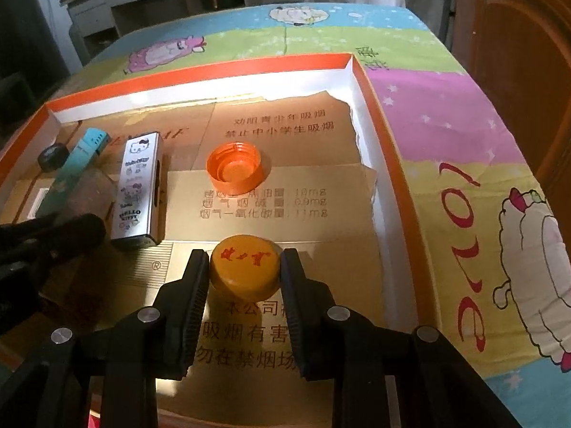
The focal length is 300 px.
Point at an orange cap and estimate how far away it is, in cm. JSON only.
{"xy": [236, 170], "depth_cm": 16.3}
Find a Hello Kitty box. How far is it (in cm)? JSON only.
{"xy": [136, 194], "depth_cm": 15.6}
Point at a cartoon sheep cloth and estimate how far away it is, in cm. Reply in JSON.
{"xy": [491, 189], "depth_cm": 13.4}
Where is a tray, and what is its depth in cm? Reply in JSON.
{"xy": [358, 78], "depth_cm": 18.3}
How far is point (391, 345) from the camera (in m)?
0.064
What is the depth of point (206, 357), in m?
0.108
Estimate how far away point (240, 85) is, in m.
0.224
